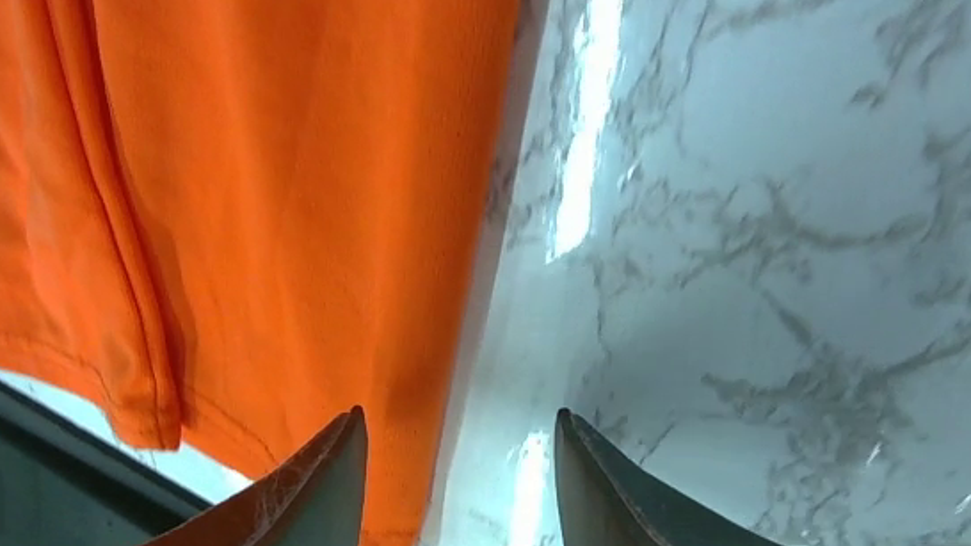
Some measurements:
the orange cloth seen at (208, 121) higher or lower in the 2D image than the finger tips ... higher
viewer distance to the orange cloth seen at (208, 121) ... 6.7 inches
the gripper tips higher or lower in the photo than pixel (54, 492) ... higher
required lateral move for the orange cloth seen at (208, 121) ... left
